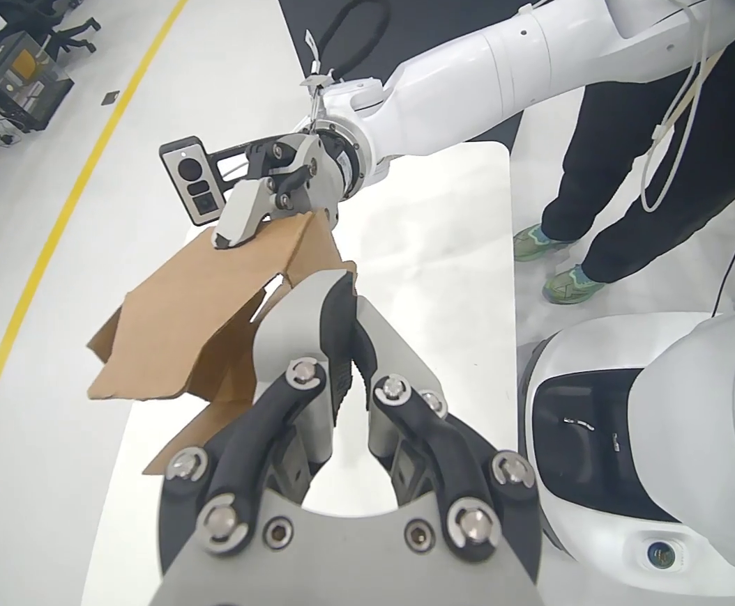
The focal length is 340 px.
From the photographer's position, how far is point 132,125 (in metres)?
1.831

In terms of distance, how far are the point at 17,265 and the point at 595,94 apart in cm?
252.9

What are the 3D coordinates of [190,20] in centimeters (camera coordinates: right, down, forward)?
(-124.0, -199.5, 215.2)

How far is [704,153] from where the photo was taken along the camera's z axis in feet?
1.729

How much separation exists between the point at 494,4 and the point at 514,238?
70.4cm

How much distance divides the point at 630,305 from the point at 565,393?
0.548m

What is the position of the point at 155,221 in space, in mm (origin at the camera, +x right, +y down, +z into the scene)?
(-1030, -396, 1542)

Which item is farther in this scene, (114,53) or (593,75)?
(114,53)

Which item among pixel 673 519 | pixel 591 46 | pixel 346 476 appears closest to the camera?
pixel 591 46

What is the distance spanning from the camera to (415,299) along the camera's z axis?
20.42 inches

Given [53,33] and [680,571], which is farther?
[53,33]

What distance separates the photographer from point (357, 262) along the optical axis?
0.555 metres

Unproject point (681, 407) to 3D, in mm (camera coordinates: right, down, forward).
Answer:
(280, 93, 293)

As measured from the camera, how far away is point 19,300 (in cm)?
150.4

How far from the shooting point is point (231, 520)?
5.8cm

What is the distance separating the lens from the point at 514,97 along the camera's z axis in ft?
1.028

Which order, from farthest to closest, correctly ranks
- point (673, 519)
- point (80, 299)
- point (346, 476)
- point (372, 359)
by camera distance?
point (80, 299) > point (673, 519) > point (346, 476) > point (372, 359)

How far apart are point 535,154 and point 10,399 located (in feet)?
8.296

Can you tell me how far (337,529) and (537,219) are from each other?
142.3cm

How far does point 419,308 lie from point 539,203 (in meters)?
1.051

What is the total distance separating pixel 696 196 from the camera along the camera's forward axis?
0.603m

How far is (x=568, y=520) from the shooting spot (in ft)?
2.264
